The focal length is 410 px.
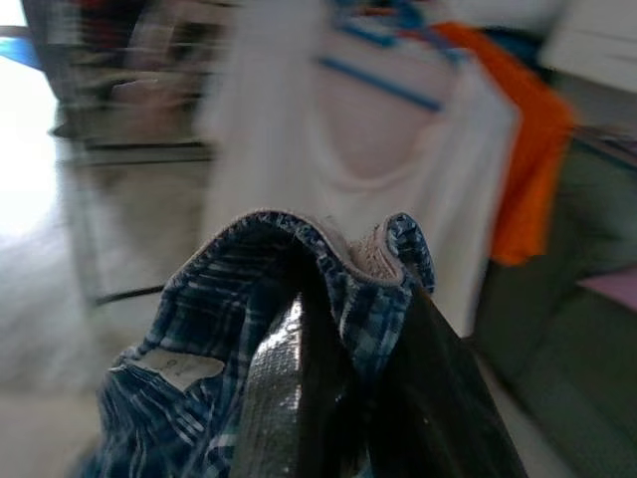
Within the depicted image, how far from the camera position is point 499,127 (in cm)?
43.1

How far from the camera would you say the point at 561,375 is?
2.730ft

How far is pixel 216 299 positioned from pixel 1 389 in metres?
0.95

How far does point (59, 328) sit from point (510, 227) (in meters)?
0.93

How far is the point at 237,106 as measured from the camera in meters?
0.54

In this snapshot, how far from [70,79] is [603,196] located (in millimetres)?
1159

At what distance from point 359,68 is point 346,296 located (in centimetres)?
49.1

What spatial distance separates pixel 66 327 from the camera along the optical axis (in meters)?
0.90

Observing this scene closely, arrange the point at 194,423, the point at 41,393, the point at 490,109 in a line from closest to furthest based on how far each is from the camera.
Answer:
the point at 194,423 < the point at 490,109 < the point at 41,393

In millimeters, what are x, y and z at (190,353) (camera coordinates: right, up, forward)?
(-36, -31, 109)

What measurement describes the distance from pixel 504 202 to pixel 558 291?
1.550ft

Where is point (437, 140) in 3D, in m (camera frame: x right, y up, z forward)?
(0.135, 0.113, 0.469)

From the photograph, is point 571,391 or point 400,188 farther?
point 571,391

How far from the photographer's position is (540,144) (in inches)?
18.28

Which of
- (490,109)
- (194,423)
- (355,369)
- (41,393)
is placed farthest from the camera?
(41,393)

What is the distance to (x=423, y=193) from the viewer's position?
1.637 ft

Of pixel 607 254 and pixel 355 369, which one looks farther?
pixel 607 254

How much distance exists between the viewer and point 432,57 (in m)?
0.45

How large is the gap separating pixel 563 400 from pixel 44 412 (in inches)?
40.83

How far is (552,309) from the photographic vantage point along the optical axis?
0.85 meters

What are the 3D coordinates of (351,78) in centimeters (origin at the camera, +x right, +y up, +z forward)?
(3.8, 20.1, 50.7)

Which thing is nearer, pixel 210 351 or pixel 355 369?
pixel 355 369

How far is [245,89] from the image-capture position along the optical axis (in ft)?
1.74
